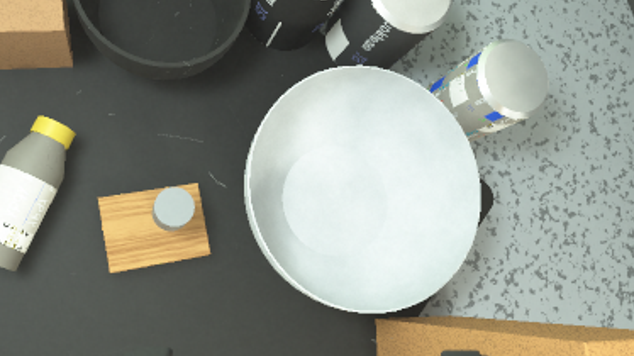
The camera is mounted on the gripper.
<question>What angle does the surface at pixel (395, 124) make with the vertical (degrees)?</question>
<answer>37 deg</answer>
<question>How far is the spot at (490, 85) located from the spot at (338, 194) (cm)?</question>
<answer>15.9 cm</answer>
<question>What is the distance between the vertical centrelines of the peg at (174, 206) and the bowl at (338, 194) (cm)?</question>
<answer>14.7 cm</answer>
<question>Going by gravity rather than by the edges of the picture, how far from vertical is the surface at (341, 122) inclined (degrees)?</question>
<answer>48 deg</answer>
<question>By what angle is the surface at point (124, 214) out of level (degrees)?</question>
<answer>0 deg</answer>
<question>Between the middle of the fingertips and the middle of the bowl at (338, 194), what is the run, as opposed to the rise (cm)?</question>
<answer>17.3 cm</answer>
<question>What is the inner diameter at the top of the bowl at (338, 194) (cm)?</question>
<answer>19.2 cm</answer>
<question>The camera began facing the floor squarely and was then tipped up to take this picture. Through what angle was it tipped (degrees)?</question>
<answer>21 deg</answer>
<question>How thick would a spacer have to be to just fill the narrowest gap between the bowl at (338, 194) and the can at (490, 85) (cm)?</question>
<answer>0.8 cm</answer>
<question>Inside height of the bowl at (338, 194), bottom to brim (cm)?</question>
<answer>7.8 cm</answer>
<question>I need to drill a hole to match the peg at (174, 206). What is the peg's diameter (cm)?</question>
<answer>3.0 cm</answer>
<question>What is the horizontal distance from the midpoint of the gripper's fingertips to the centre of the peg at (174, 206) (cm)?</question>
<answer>8.5 cm</answer>
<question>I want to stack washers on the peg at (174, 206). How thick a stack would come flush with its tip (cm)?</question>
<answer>3.7 cm</answer>
